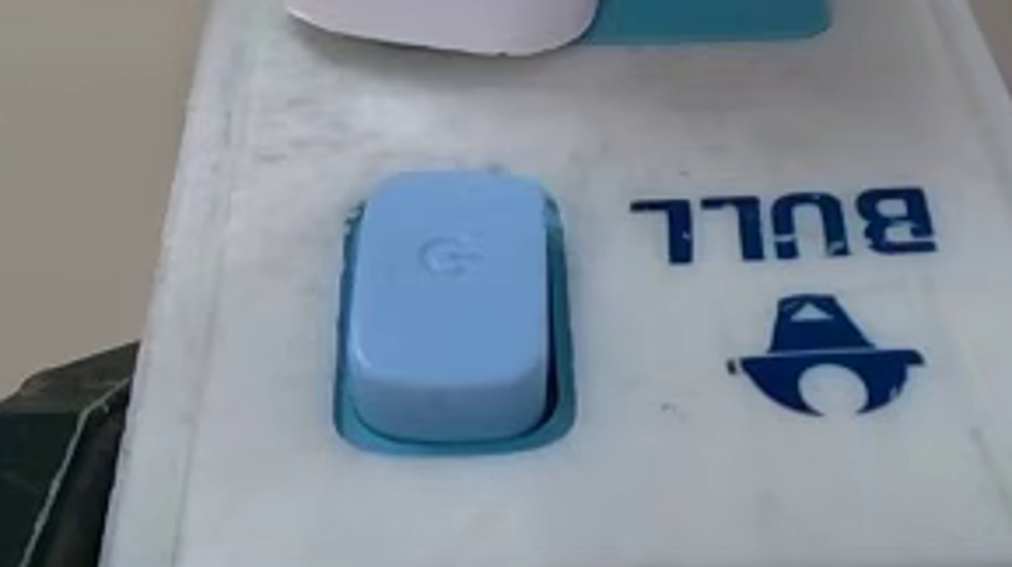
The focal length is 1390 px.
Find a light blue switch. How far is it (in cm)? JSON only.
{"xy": [446, 362], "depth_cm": 7.1}
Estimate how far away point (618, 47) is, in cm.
9.3
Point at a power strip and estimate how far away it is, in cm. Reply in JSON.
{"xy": [849, 516], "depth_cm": 6.8}
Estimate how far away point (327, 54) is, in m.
0.094
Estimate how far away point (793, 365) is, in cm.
7.5
